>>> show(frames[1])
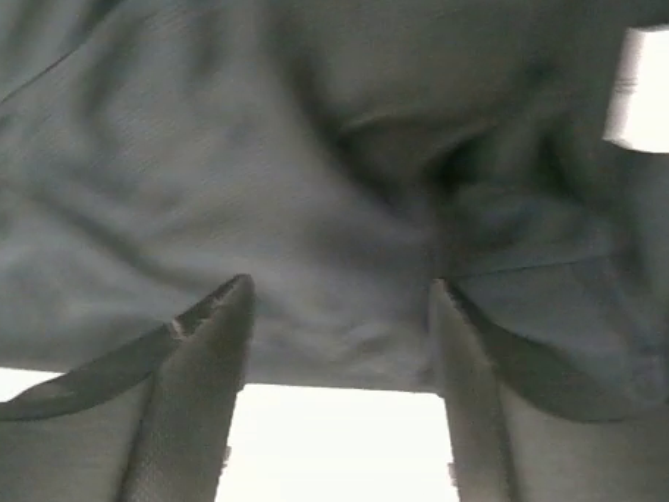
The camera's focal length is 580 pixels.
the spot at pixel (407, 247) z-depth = 17.8 cm
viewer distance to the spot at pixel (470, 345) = 9.9 cm
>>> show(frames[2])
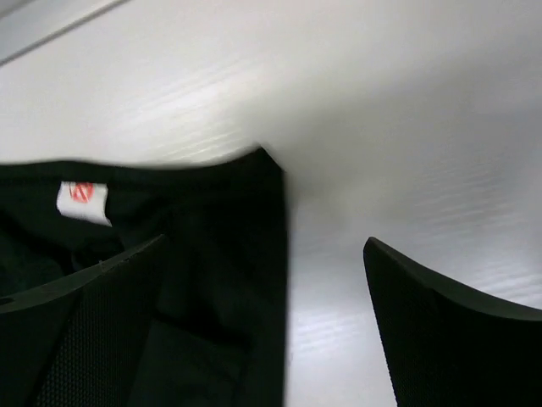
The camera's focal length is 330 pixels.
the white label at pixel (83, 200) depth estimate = 19.3 cm
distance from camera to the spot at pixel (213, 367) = 20.1 cm
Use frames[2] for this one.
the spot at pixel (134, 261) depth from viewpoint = 11.5 cm
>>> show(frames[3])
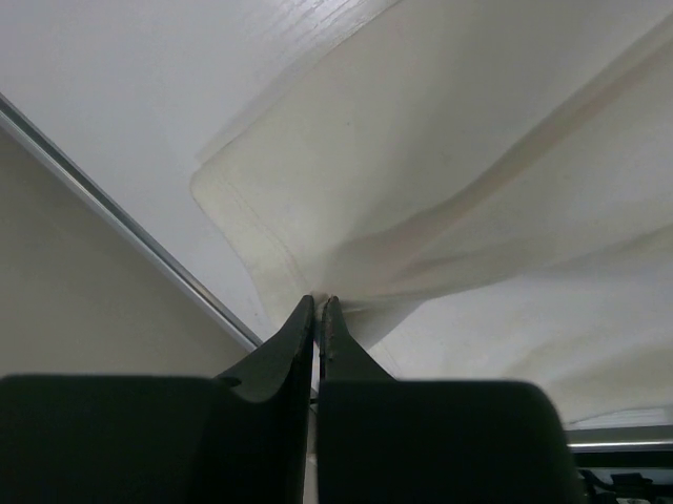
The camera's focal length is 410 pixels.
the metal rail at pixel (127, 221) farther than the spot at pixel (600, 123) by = 10.8 cm
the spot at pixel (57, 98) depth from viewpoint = 18.0 cm
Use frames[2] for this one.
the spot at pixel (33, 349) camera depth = 6.8 cm
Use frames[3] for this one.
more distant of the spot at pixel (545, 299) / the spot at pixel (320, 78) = The spot at pixel (545, 299)
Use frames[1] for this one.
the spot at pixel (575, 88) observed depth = 13.9 cm
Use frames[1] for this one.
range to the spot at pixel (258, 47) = 14.8 cm
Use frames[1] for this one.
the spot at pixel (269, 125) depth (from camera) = 16.2 cm
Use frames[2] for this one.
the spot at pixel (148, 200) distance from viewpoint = 18.5 cm
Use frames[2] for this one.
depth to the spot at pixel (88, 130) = 18.5 cm
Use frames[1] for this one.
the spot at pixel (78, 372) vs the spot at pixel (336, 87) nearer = The spot at pixel (78, 372)
